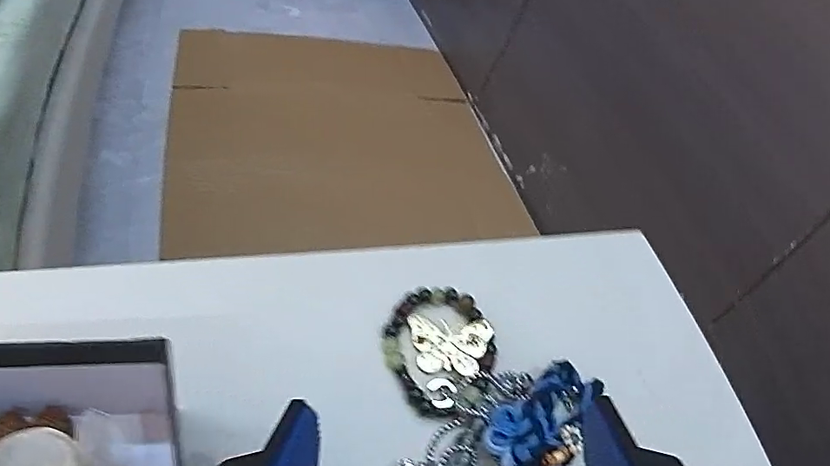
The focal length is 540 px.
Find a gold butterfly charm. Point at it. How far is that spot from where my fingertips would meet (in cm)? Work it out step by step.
Where the fingertips would meet: pixel (447, 412), depth ~ 13.1 cm
Gold butterfly charm: pixel (444, 348), depth ~ 26.2 cm
Forward = object depth - fingertip depth = 26.2 - 13.1 = 13.1 cm
Right of the fingertips ~ -0.2 cm
Down from the fingertips ~ 0.2 cm
Straight-line distance = sqrt(forward**2 + right**2 + down**2) = sqrt(13.1**2 + (-0.2)**2 + 0.2**2) = 13.1 cm
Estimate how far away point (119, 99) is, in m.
0.877
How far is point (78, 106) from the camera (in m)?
0.557
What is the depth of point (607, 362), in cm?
29.7
